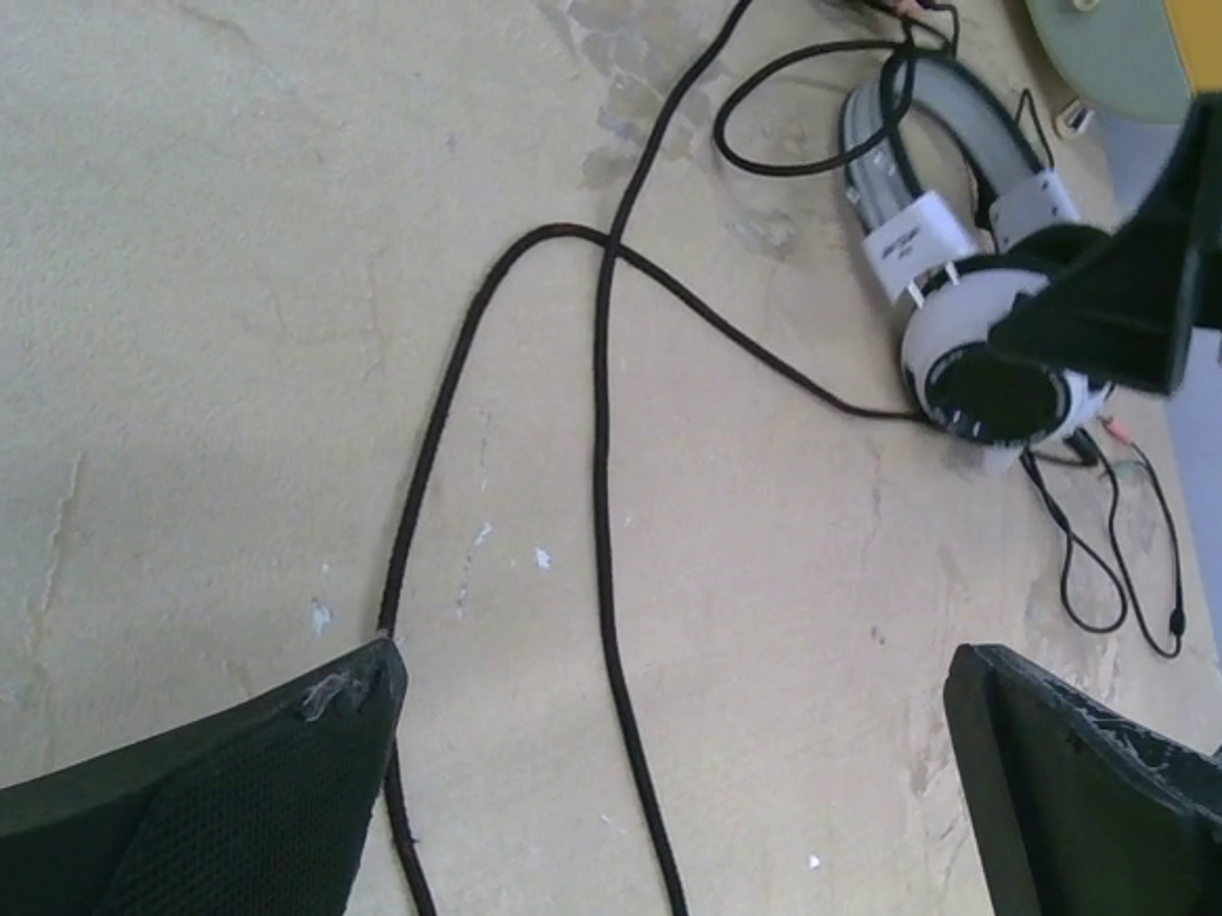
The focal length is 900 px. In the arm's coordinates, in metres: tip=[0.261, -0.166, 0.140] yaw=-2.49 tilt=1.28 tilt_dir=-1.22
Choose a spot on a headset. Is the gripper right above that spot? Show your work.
Headset: at (1002, 403)
Going straight down, the gripper lands at: (361, 720)
Error right in the picture ≈ 0.265 m
Error up in the picture ≈ 0.164 m
Picture right, in the arm's axes = (cos(yaw), sin(yaw)) = (cos(-2.49), sin(-2.49)) = (-0.795, -0.606)
Picture up, in the arm's axes = (-sin(yaw), cos(yaw)) = (0.606, -0.795)
Move = error right * picture right + error up * picture up = 0.265 * (-0.795, -0.606) + 0.164 * (0.606, -0.795) = (-0.111, -0.291) m
Goal = tip + move = (0.261, -0.166) + (-0.111, -0.291) = (0.150, -0.457) m
Length of the move = sqrt((-0.111)^2 + (-0.291)^2) = 0.311 m
Lined up (within 0.02 m)? 0.311 >= 0.02, so no
